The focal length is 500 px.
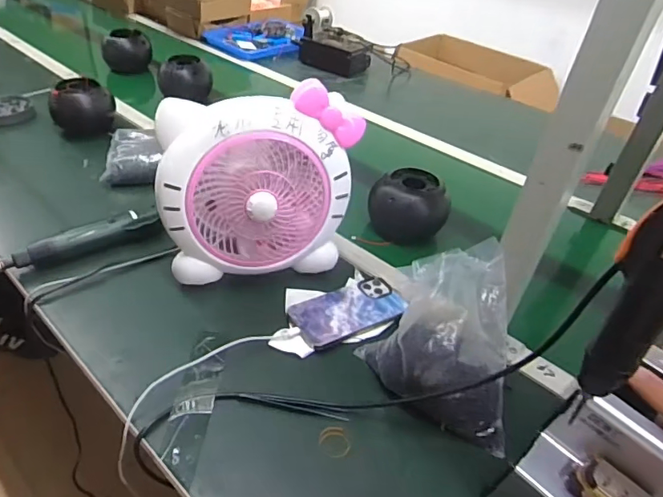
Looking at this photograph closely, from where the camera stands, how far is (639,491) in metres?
0.430

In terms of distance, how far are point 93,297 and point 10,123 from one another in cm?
63.4

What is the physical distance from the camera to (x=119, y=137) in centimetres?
98.2

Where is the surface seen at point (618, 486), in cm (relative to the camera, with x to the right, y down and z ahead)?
(22.9, 19.4, 42.9)

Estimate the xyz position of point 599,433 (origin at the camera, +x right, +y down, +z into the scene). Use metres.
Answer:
(0.224, 0.157, 0.449)

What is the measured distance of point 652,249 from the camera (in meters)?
0.323

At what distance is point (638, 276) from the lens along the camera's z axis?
0.337 meters

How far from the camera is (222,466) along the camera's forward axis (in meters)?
0.506

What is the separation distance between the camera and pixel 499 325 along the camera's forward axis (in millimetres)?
609

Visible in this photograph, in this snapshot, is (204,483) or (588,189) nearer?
(204,483)

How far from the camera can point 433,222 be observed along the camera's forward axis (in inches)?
33.80

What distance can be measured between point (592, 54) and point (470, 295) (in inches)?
10.29

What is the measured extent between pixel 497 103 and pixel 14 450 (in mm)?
1533

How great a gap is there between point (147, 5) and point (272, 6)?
1.507 ft

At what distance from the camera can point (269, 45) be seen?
157.0 cm

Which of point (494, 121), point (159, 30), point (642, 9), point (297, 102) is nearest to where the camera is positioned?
point (642, 9)

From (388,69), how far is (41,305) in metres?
1.174

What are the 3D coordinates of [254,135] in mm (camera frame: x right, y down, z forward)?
(-99, -140, 621)

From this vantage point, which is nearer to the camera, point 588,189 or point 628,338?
point 628,338

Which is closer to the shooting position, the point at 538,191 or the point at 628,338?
the point at 628,338

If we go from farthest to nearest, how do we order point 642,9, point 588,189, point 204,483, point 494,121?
1. point 494,121
2. point 588,189
3. point 204,483
4. point 642,9

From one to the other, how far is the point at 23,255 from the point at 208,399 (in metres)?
0.358

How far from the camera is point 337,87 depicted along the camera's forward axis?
1.474 metres
